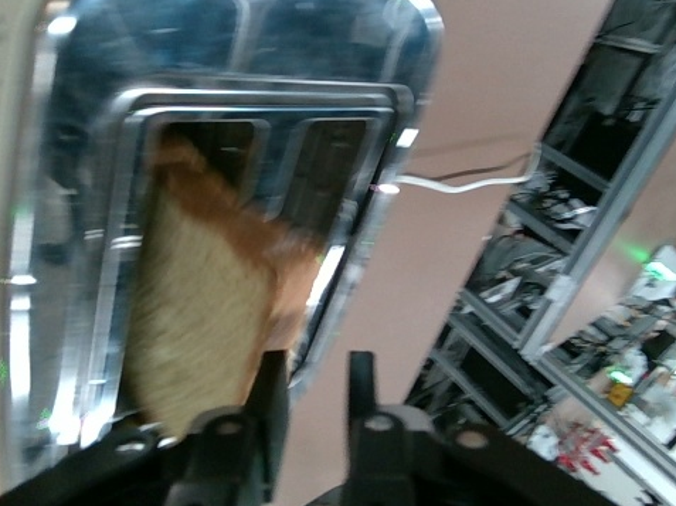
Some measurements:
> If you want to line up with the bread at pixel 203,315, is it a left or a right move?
left
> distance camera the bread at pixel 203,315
17.5 cm
